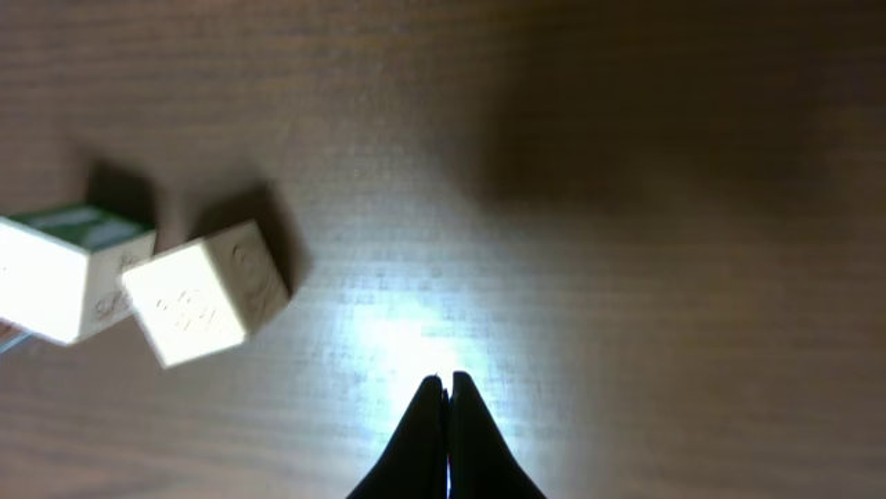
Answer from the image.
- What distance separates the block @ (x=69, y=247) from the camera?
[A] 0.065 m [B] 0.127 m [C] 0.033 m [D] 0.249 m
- B
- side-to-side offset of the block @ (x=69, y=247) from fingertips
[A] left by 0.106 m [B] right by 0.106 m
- A
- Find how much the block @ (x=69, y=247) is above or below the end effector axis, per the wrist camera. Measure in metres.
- Up by 0.018 m.
